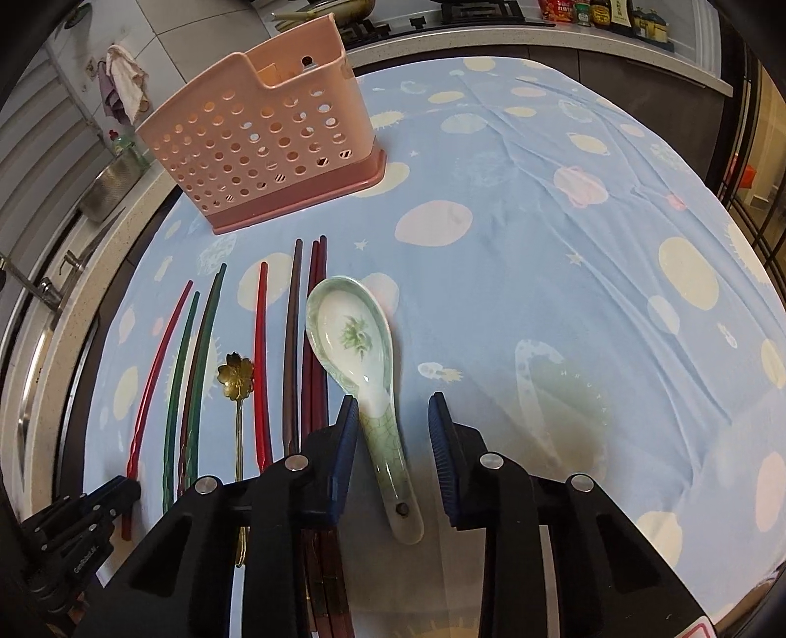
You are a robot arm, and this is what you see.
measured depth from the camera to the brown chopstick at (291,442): 0.135 m
